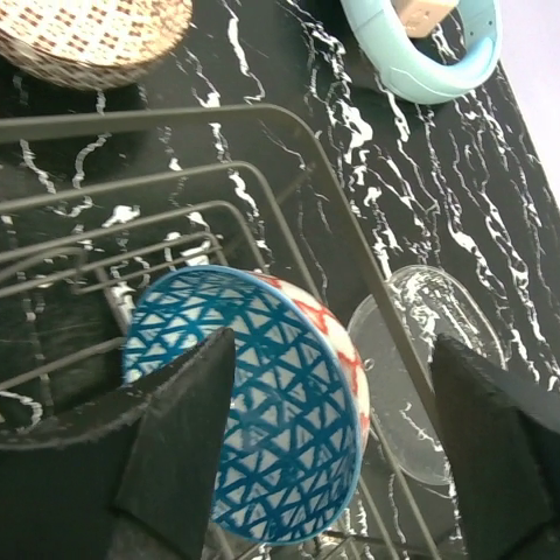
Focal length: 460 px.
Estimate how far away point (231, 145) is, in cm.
31.1
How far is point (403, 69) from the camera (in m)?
0.379
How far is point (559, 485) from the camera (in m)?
0.066
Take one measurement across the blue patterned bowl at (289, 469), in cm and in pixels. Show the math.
Physical size ≈ 11.3 cm
Edges: (170, 273), (330, 525)
Size in pixels = √((330 − 170)² + (525 − 273)²) = 299 px
